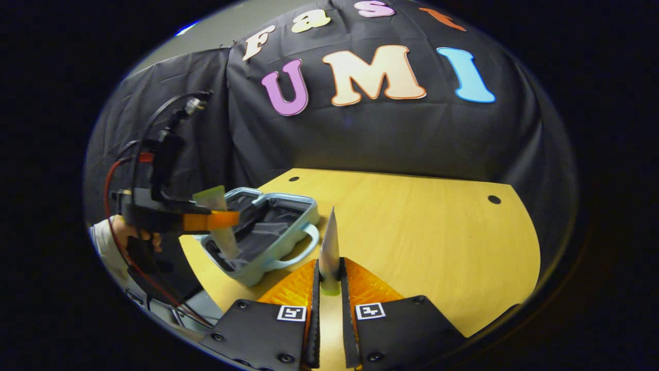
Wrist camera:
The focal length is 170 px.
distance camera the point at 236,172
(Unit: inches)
Roughly 41.3 in.
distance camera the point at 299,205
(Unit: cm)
The point at 299,205 sits about 48.8 cm away.
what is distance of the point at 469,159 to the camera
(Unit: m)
That's 0.481 m.
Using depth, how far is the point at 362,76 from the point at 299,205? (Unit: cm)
I get 60.9 cm.
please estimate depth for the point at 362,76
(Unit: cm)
The depth is 50.1 cm.
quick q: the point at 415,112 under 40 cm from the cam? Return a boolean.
False
